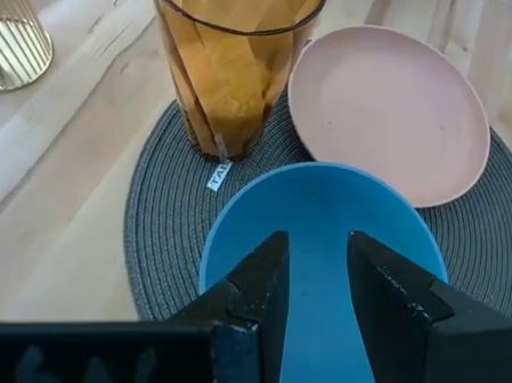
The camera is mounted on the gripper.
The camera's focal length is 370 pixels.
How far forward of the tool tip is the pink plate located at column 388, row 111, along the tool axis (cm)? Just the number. 27.0
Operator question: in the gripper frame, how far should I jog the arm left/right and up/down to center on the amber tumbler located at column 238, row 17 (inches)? 1.6 to the left, 2.9 up
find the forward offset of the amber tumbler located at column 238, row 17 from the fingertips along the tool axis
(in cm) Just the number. 16.5
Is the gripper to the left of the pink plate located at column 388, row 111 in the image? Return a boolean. True
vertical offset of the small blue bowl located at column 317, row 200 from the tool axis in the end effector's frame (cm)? 4.6 down
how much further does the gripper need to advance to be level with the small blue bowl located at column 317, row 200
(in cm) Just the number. 14.4
